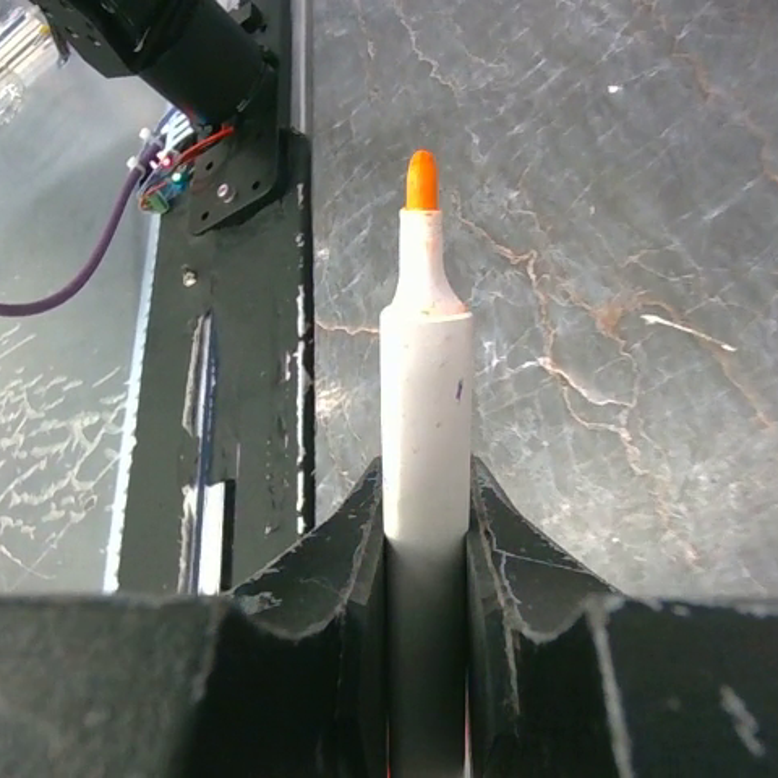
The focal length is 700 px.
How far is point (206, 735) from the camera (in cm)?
3.4
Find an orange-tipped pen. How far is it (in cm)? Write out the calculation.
Location: (425, 407)
Edges: (383, 463), (470, 463)
Apparent size = 470 - 383 = 87 px
Actual size ≈ 1.2 cm
Depth = focal length · actual size / apparent size = 700 · 1.2 / 87 = 9.7 cm
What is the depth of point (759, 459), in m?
0.20
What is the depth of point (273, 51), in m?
0.43
